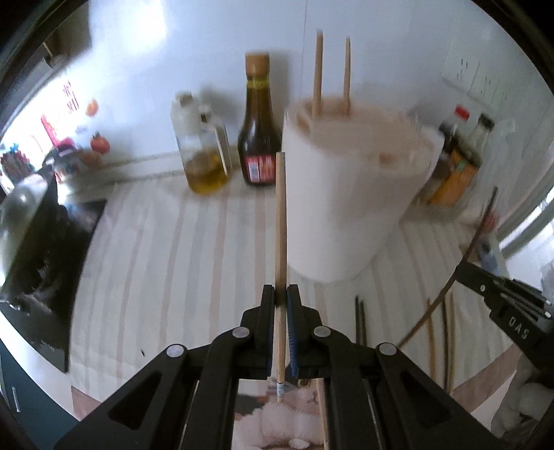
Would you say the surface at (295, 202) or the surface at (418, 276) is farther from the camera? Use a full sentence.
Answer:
When the surface at (295, 202) and the surface at (418, 276) are compared by camera distance, the farther is the surface at (418, 276).
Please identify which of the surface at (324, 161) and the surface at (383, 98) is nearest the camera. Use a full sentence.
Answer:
Comparing the surface at (324, 161) with the surface at (383, 98), the nearer to the camera is the surface at (324, 161).
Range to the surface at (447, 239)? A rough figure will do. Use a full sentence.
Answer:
The estimated depth of the surface at (447, 239) from the camera is 32 centimetres.
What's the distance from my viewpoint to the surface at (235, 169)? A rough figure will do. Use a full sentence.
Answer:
In camera coordinates, the surface at (235, 169) has a depth of 38 centimetres.
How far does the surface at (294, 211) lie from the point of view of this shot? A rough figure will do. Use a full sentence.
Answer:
In camera coordinates, the surface at (294, 211) has a depth of 19 centimetres.
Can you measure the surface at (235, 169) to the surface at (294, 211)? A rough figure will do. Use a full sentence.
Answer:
The surface at (235, 169) and the surface at (294, 211) sit about 24 centimetres from each other.
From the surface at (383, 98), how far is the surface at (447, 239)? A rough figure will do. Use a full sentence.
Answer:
Going straight from the surface at (383, 98) to the surface at (447, 239) covers 29 centimetres.
